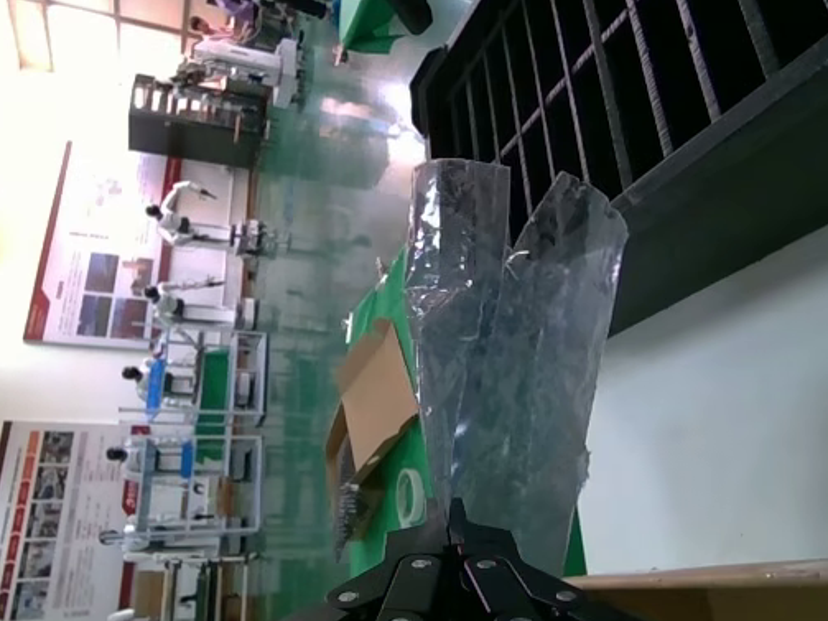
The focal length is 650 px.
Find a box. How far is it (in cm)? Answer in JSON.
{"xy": [376, 414], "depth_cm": 118.9}
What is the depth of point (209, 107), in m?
7.631
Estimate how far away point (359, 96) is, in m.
4.606
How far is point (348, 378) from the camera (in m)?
1.350
